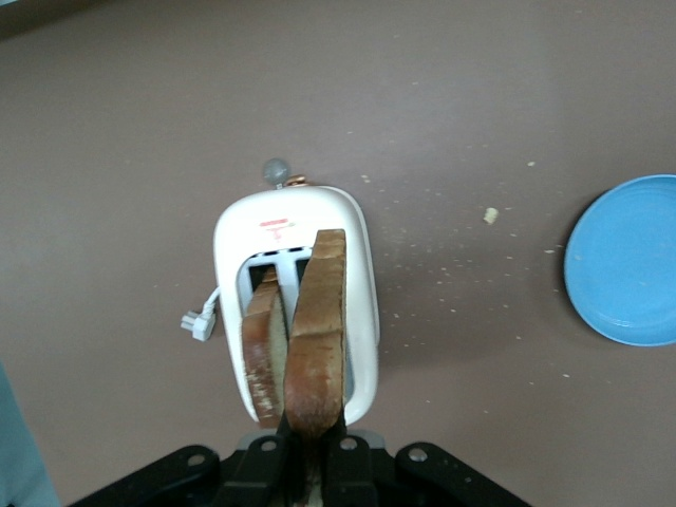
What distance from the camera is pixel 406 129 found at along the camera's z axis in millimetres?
479

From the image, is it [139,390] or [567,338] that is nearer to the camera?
[567,338]

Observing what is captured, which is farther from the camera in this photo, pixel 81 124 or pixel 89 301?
pixel 89 301

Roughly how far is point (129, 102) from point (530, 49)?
1.557 feet

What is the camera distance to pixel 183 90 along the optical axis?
1.595 ft

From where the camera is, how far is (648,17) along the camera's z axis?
1.467 feet

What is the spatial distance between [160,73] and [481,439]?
0.608 meters

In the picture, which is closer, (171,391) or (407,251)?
(407,251)

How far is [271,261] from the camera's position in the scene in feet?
1.148

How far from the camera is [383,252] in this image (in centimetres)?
50.1

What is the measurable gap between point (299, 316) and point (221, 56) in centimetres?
44.5

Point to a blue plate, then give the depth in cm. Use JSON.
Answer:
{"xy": [627, 259], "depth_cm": 47.9}

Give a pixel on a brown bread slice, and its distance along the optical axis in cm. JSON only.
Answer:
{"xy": [316, 326], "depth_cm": 13.1}

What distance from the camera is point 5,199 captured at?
51.8 cm

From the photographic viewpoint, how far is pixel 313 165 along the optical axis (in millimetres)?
490

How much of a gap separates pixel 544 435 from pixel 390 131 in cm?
43.1

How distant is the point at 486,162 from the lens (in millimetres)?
479

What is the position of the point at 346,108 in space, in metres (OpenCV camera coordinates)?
(0.006, -0.175, 0.479)

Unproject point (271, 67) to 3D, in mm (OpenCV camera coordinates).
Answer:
(-82, -223, 477)

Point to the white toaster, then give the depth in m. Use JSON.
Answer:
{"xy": [357, 247], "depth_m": 0.351}
